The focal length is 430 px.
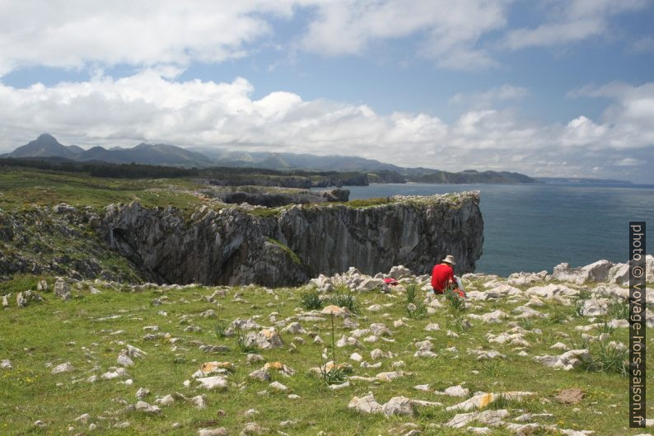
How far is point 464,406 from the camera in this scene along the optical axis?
890cm

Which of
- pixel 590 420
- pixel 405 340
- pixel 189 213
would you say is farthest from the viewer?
pixel 189 213

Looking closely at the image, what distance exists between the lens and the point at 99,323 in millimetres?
18625

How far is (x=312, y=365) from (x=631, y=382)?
7.94 metres

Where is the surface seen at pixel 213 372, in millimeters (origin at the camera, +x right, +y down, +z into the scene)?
(-3041, 4159, 11570)

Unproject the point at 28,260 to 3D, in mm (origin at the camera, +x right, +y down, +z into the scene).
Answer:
(-22523, 3169, 32500)

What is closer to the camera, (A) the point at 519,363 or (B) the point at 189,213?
(A) the point at 519,363

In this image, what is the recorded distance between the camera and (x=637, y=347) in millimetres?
12266

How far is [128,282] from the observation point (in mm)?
41562

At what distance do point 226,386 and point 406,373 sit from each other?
4.64 m

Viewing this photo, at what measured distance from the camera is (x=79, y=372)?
41.2ft

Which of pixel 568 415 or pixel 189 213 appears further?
pixel 189 213

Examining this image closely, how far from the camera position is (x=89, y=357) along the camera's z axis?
13.9 meters

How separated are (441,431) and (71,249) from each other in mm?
42005

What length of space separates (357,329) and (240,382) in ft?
19.5

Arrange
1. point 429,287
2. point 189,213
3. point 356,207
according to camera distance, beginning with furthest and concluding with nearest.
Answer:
point 356,207 → point 189,213 → point 429,287

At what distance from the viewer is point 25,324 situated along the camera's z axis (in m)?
18.4

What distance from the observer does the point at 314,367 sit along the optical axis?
12172 millimetres

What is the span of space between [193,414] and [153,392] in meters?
2.02

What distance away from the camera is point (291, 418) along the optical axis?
899cm

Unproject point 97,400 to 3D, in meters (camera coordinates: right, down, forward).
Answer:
(-5.59, 4.44, 10.50)

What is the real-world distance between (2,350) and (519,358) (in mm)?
16593
